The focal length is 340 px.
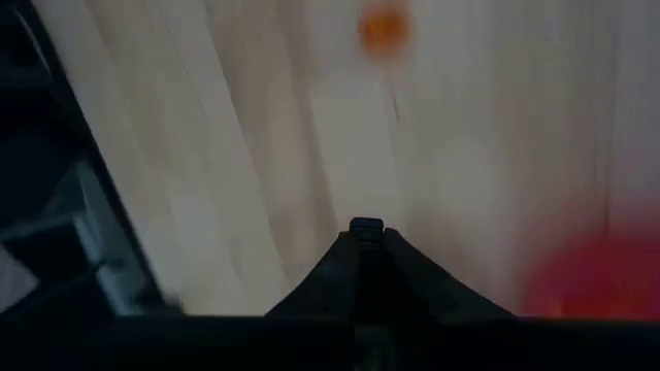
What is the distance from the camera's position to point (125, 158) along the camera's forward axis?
264 mm

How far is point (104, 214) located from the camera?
305 millimetres

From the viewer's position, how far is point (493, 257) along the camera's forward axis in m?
0.17

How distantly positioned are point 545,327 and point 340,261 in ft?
0.17

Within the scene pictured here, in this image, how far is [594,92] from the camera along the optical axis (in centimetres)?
13.3

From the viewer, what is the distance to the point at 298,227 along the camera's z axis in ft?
0.72

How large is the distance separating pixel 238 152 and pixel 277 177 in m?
0.03

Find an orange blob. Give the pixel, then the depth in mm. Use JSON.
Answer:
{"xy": [383, 28], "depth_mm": 155}

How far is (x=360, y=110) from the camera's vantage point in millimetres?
174

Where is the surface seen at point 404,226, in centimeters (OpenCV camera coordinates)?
(4.1, 2.1, 18.8)

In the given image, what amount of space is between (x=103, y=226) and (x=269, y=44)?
0.822 feet

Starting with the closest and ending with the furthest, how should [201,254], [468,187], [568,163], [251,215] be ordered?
[568,163] < [468,187] < [251,215] < [201,254]

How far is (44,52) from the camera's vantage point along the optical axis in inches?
9.80

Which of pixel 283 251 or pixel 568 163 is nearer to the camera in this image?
pixel 568 163

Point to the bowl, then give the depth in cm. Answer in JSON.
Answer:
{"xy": [593, 276], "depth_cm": 14.2}

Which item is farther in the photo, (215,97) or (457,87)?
(215,97)

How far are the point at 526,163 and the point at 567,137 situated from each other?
1.9cm

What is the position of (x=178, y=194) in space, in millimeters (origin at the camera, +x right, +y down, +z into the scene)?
(-116, 5, 255)

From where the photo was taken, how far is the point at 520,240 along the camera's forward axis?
166 mm
